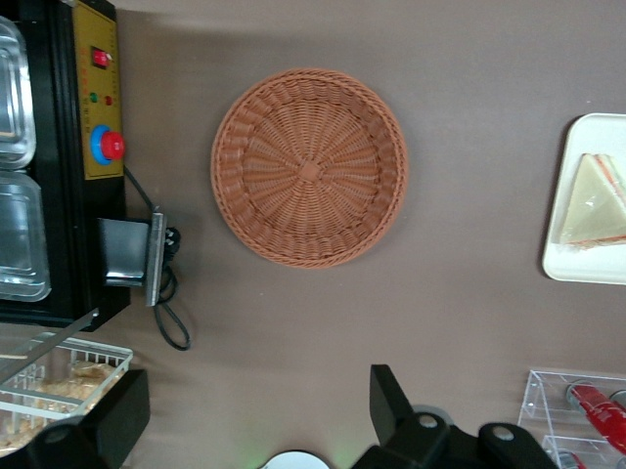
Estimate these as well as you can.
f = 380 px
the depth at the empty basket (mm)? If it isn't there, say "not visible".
602mm
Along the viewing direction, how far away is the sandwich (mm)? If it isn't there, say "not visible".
598mm
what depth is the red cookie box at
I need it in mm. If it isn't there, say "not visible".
not visible
